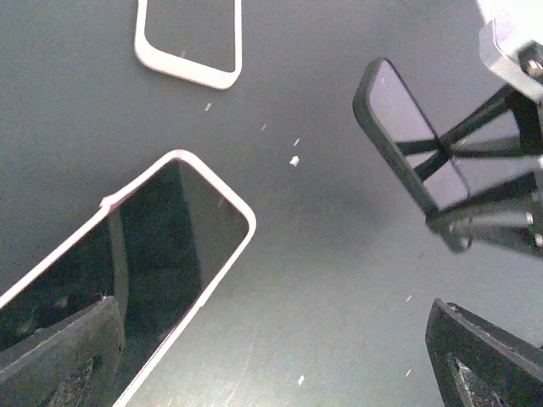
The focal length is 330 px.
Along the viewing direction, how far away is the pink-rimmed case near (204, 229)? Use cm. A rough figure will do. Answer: Estimated at 20 centimetres.
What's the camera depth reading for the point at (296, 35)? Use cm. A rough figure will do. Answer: Maybe 31 centimetres.
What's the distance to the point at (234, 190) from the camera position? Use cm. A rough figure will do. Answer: It's 23 centimetres away.
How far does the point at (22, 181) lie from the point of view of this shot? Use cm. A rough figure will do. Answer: About 17 centimetres from the camera.
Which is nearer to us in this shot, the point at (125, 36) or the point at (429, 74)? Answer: The point at (125, 36) is closer to the camera.
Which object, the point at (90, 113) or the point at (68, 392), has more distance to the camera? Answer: My answer is the point at (90, 113).
